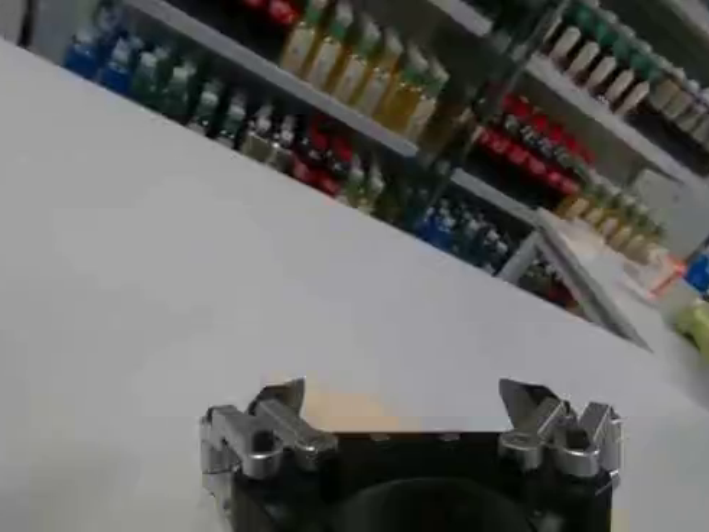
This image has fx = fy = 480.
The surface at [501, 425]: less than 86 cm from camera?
Yes
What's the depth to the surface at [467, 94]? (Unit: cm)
The camera is 122.1 cm from the surface at [467, 94].
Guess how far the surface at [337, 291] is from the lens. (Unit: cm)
I'd estimate 42.9 cm.
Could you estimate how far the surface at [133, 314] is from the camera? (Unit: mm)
The surface at [133, 314] sits about 292 mm away.
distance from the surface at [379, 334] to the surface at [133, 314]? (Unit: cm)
Straight line: 19.7 cm.
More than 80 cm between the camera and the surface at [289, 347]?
No
